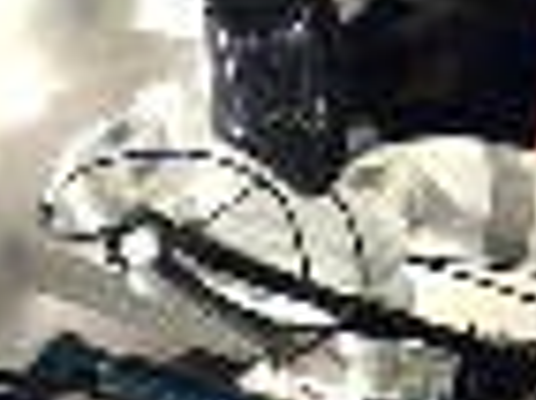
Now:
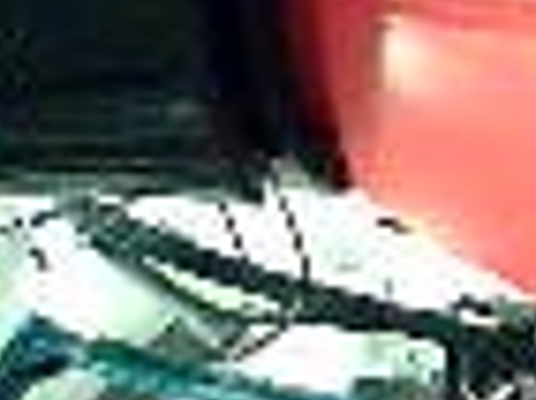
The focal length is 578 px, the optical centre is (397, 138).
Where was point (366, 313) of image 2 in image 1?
[397, 328]
